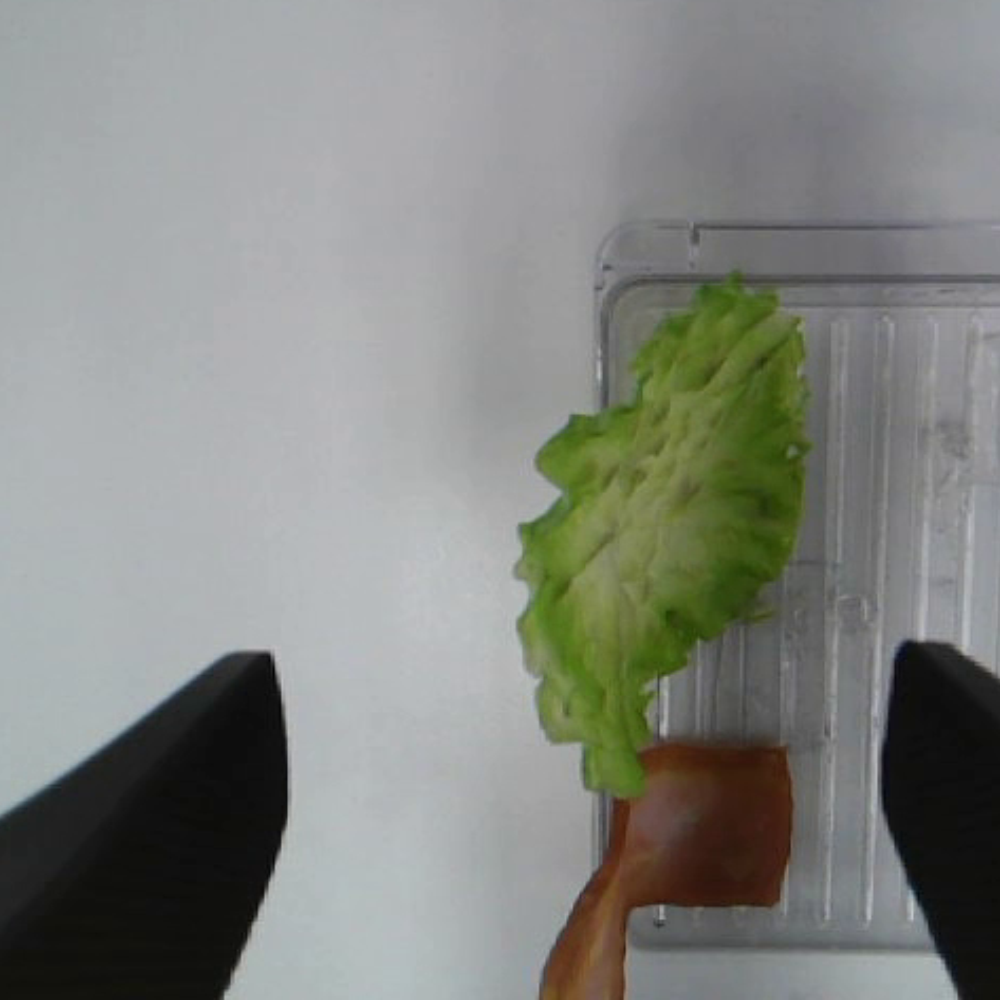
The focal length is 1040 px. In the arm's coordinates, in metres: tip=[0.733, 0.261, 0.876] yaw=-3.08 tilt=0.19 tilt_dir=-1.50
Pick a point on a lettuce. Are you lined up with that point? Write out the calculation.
Lettuce: at (667, 529)
Spot straight below the gripper: (574, 565)
Error right in the picture ≈ 0.023 m
Error up in the picture ≈ -0.008 m, ignoring height (the point only appears above the landing spot because of the viewpoint)
Picture right, in the arm's axes = (cos(yaw), sin(yaw)) = (cos(-3.08), sin(-3.08)) = (-0.998, -0.062)
Picture up, in the arm's axes = (-sin(yaw), cos(yaw)) = (0.062, -0.998)
Move = error right × picture right + error up × picture up = 0.023 × (-0.998, -0.062) + (-0.008) × (0.062, -0.998) = (-0.023, 0.007) m
New position = tip + move = (0.733, 0.261) + (-0.023, 0.007) = (0.710, 0.268) m
Distance to move = √((-0.023)² + 0.007²) = 0.024 m
Lined up (within 0.02 m)? 0.024 ≥ 0.02, so no
